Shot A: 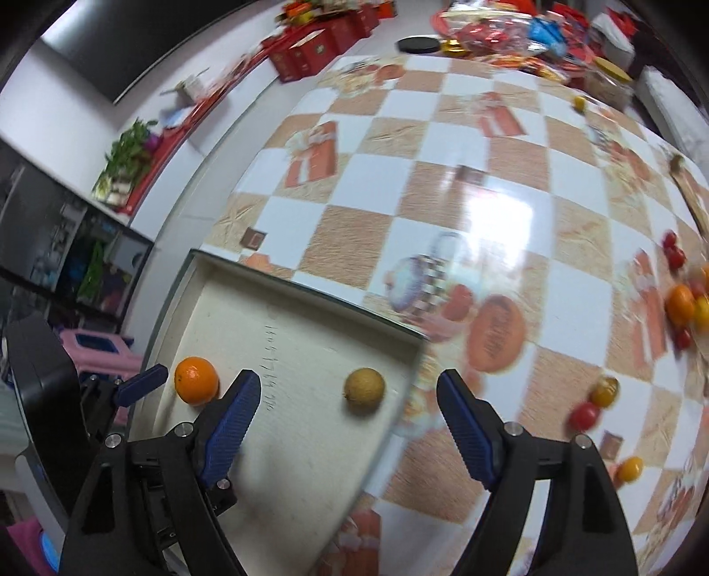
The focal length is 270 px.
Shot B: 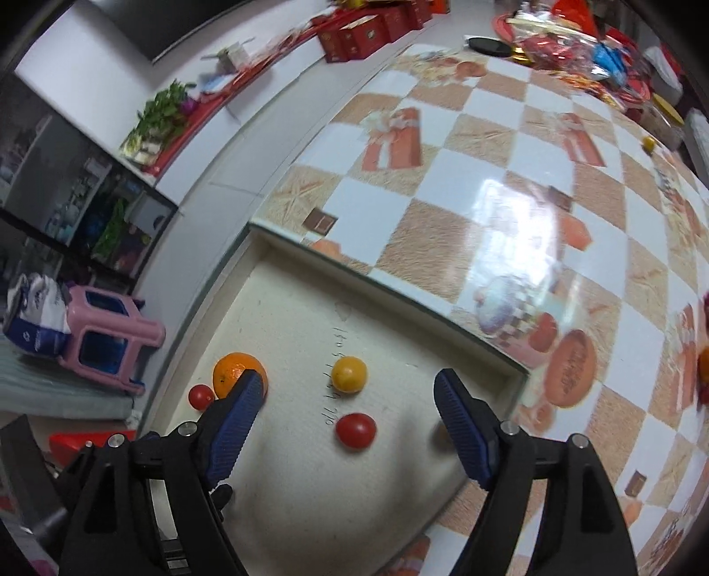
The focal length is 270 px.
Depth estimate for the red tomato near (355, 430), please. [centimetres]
Roughly 13.8 centimetres.
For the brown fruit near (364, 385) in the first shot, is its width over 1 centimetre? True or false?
true
